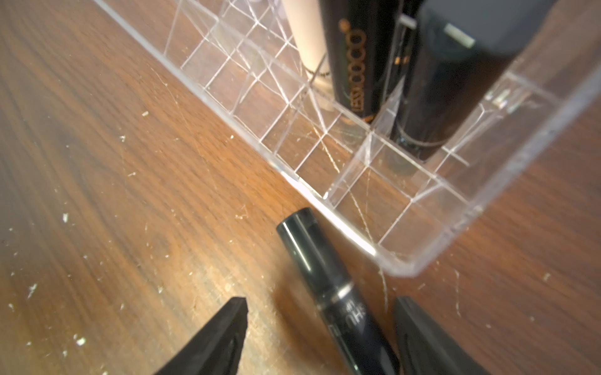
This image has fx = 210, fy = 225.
Cropping away the lower part of the picture bit by bit, which of the glossy black lipstick tube at pixel (366, 350) or the matte black cap at pixel (320, 264) is the last to remain?
Answer:
the matte black cap
Does a band rising from the image's bottom edge touch the glossy black lipstick tube at pixel (366, 350) before it touches the matte black cap at pixel (320, 264)?
Answer:
yes
